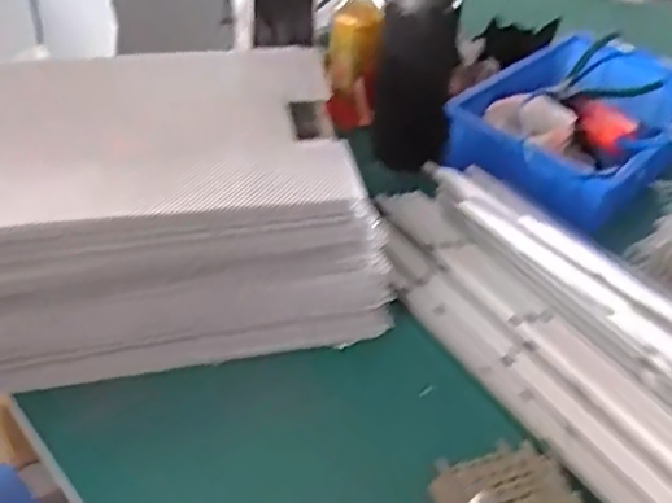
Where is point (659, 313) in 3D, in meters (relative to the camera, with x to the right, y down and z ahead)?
(0.249, 0.047, 0.566)

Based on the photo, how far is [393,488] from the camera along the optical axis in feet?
1.933

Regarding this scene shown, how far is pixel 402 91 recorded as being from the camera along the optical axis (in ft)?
2.688

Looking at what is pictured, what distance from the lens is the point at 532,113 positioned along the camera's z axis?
0.789 meters

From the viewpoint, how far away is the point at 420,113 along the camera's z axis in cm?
84.0

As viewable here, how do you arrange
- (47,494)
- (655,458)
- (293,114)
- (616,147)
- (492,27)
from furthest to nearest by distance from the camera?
(47,494) > (492,27) > (616,147) > (293,114) > (655,458)

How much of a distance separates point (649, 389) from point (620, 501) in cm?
8.4

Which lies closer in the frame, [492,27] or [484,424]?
[484,424]

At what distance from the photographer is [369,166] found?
0.888m

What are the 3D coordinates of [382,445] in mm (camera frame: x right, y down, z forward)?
(37, 157, 602)

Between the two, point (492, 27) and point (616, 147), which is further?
point (492, 27)

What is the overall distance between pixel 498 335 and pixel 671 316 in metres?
0.135

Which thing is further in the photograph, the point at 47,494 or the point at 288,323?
the point at 47,494

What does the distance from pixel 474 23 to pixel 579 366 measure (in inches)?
19.70

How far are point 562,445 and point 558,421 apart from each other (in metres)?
0.018

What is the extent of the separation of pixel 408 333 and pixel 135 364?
0.231 m

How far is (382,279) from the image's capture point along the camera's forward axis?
615mm

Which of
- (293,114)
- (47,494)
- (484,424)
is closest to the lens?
(484,424)

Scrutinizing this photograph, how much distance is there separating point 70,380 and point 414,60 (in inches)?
18.43

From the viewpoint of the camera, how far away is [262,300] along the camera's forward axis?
1.980 ft

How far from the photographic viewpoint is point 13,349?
22.54 inches

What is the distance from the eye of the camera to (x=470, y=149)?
30.75 inches

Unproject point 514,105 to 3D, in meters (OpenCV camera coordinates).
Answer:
(0.196, -0.160, 0.804)
